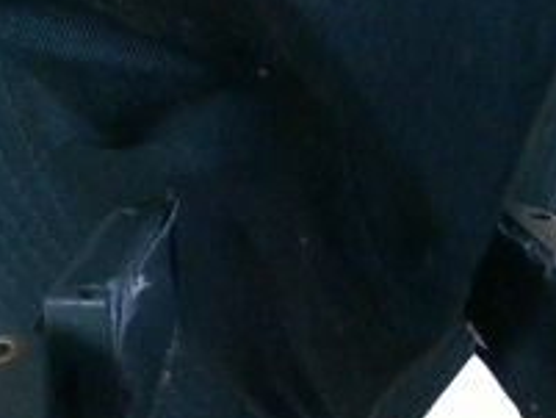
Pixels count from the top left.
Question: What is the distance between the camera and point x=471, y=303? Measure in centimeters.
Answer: 10.4

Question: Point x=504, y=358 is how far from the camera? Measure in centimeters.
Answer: 9.0

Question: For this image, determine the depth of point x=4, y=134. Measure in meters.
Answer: 0.168

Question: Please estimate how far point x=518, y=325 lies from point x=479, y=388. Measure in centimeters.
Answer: 14.0

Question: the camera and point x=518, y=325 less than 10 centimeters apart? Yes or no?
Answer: yes

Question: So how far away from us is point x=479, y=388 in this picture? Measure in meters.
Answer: 0.214

